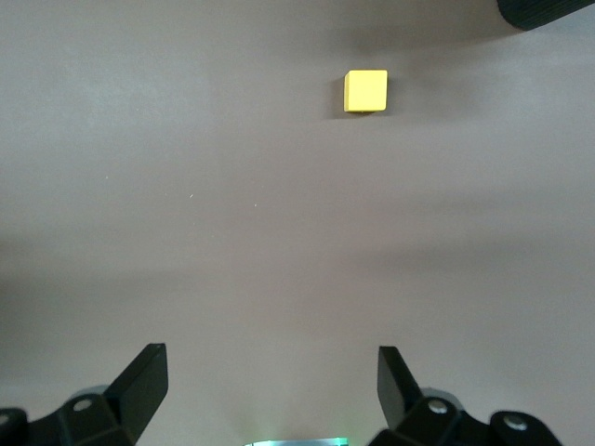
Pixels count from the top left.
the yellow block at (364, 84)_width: 5.5 centimeters
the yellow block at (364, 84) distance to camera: 46.7 centimeters
